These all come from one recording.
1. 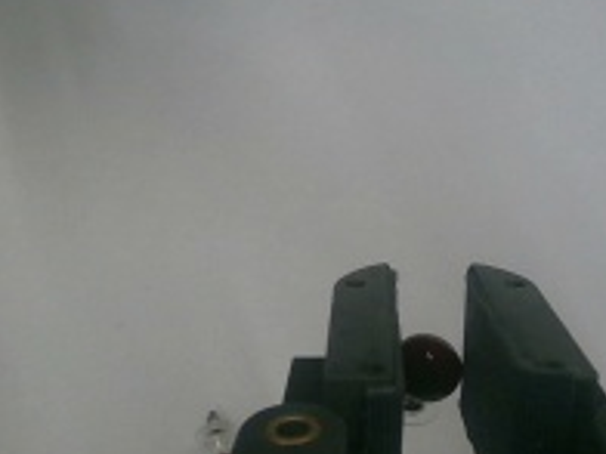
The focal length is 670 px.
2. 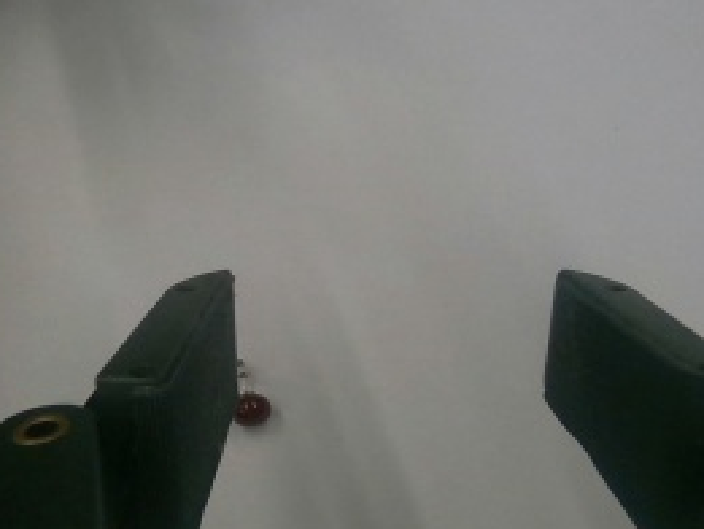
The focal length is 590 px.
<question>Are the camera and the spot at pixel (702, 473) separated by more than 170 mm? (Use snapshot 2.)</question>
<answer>No.</answer>
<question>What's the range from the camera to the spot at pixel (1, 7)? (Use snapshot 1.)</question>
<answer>242 mm.</answer>
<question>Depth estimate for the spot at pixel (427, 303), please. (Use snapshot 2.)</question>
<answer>193 mm.</answer>
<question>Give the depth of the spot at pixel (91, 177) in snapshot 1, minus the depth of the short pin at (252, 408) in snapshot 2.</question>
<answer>38 mm.</answer>
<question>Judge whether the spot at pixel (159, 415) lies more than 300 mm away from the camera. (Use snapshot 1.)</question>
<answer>No.</answer>
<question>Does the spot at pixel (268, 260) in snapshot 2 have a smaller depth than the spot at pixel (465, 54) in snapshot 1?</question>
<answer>Yes.</answer>
